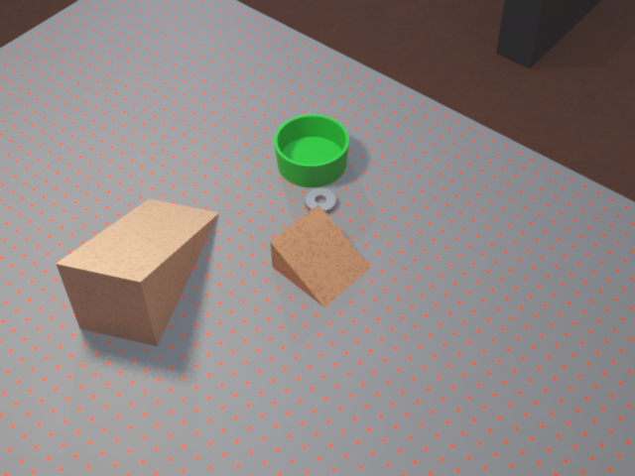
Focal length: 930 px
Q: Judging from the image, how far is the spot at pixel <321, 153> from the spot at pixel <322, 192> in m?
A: about 0.06 m
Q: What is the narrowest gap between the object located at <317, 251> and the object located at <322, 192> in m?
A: about 0.02 m
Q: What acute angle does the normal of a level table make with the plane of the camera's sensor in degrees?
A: about 50 degrees
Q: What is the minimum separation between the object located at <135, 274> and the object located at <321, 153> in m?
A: about 0.09 m
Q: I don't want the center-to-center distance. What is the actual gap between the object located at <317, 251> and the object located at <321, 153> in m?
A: about 0.06 m
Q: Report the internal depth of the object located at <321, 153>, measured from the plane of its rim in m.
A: about 0.03 m
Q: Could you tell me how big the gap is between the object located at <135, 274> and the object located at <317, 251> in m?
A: about 0.08 m
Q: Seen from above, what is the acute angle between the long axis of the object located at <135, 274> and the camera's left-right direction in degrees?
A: about 75 degrees
